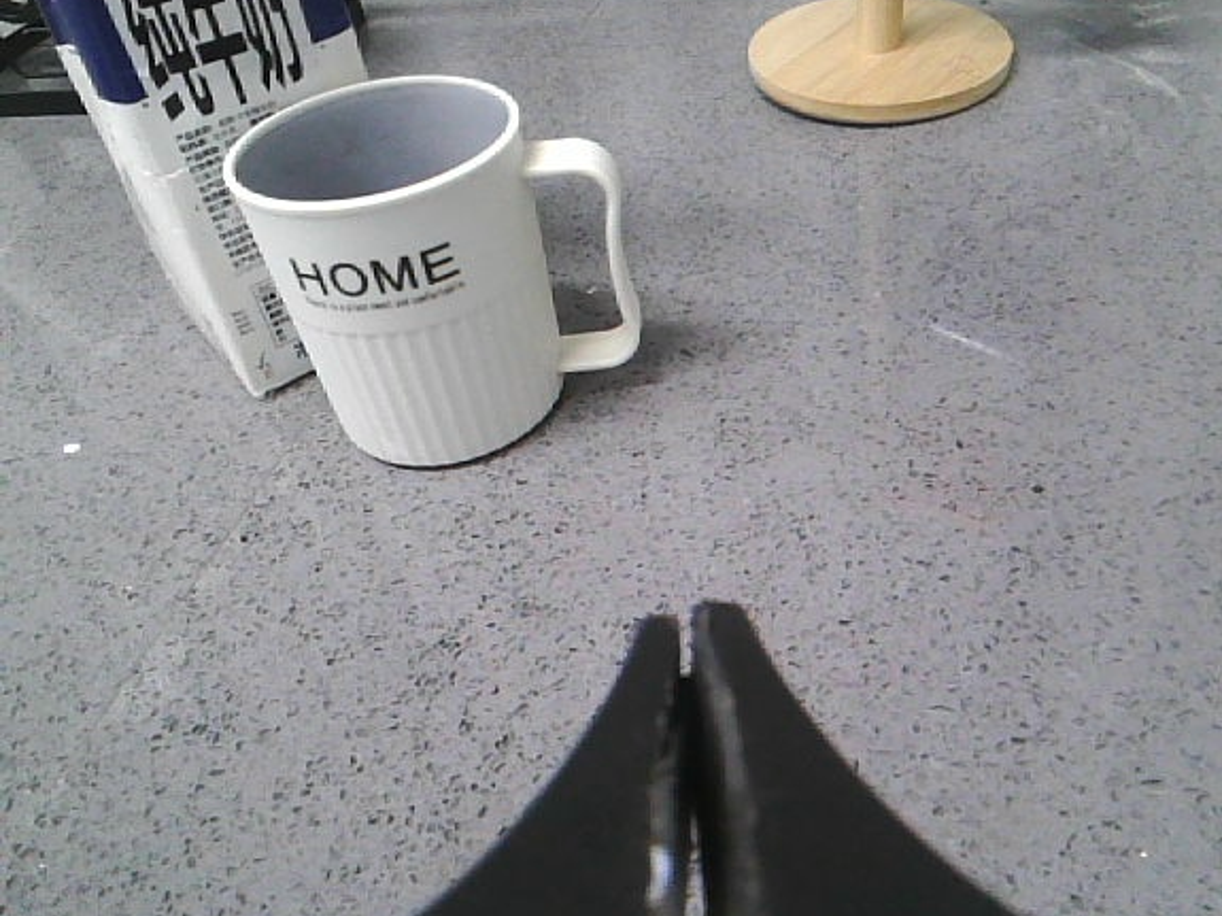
Prompt: Before the grasp: does the cup fit within a 6 centimeters grip aperture? Reply YES or NO.
Response: NO

